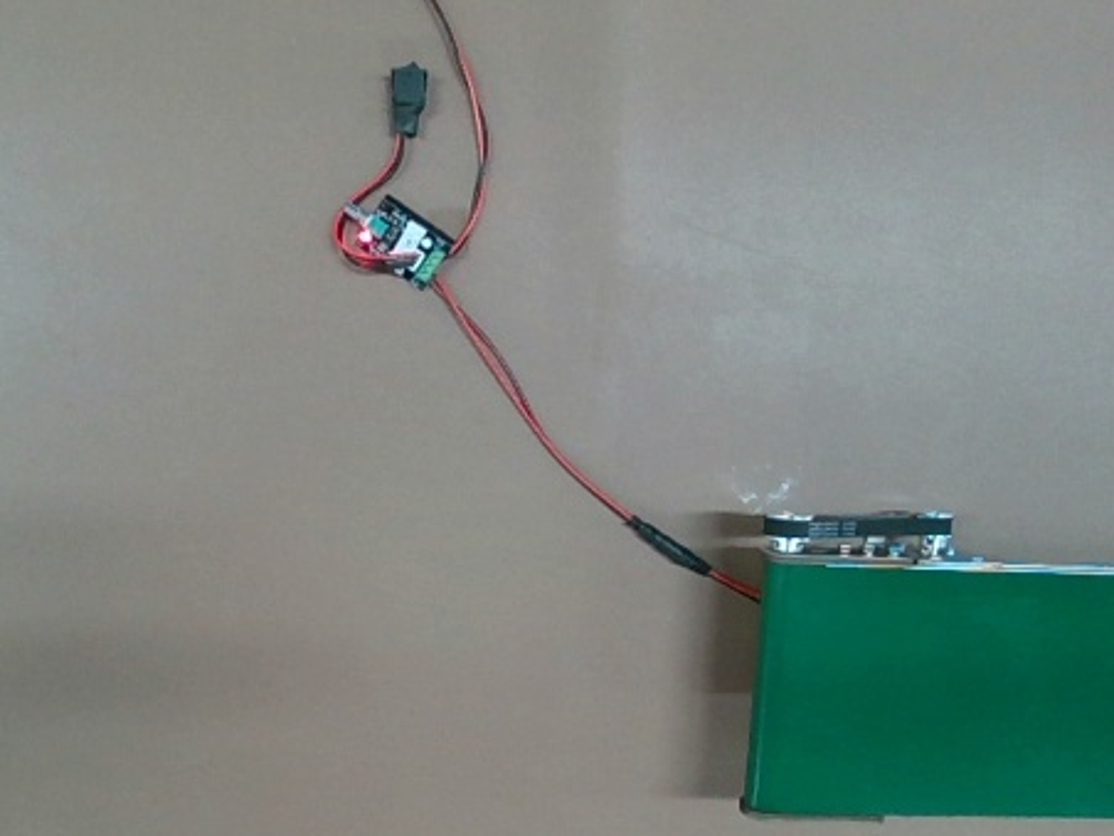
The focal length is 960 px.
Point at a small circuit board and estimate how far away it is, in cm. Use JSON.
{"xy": [402, 235], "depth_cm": 55.6}
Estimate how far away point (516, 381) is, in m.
0.584
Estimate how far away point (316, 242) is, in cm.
56.9
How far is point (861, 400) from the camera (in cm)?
59.0
